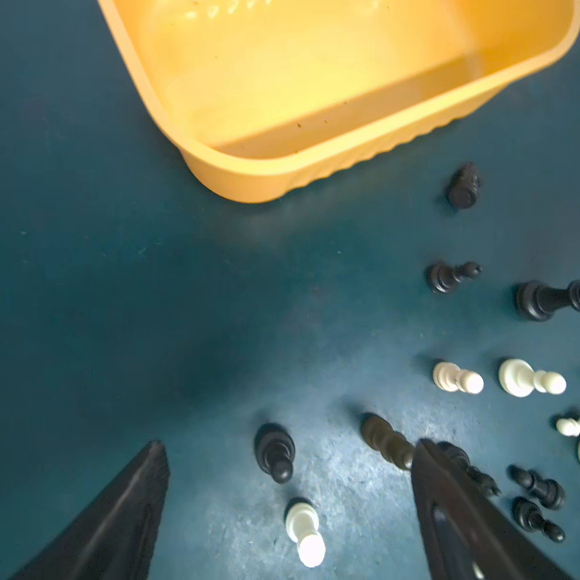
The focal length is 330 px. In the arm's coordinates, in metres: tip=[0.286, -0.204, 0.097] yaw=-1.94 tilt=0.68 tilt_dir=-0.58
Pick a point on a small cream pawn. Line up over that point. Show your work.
Small cream pawn: pixel (454, 379)
Where the gripper would land: (262, 413)
Error right in the picture ≈ 0.109 m
Error up in the picture ≈ 0.015 m
Picture right, in the arm's axes = (cos(yaw), sin(yaw)) = (cos(-1.94), sin(-1.94)) = (-0.361, -0.933)
Picture up, in the arm's axes = (-sin(yaw), cos(yaw)) = (0.933, -0.361)
Move = error right * picture right + error up * picture up = 0.109 * (-0.361, -0.933) + 0.015 * (0.933, -0.361) = (-0.025, -0.107) m
Target = tip + move = (0.286, -0.204) + (-0.025, -0.107) = (0.261, -0.311) m
Length of the move = sqrt((-0.025)^2 + (-0.107)^2) = 0.110 m
Lined up before the move (within 0.02 m)? 0.110 >= 0.02, so no
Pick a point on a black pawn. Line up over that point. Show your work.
Black pawn: pixel (525, 510)
Where the gripper would land: (262, 413)
Error right in the picture ≈ 0.153 m
Error up in the picture ≈ -0.055 m
Picture right, in the arm's axes = (cos(yaw), sin(yaw)) = (cos(-1.94), sin(-1.94)) = (-0.361, -0.933)
Picture up, in the arm's axes = (-sin(yaw), cos(yaw)) = (0.933, -0.361)
Move = error right * picture right + error up * picture up = 0.153 * (-0.361, -0.933) + (-0.055) * (0.933, -0.361) = (-0.107, -0.123) m
Target = tip + move = (0.286, -0.204) + (-0.107, -0.123) = (0.179, -0.327) m
Length of the move = sqrt((-0.107)^2 + (-0.123)^2) = 0.163 m
Lined up before the move (within 0.02 m)? 0.163 >= 0.02, so no
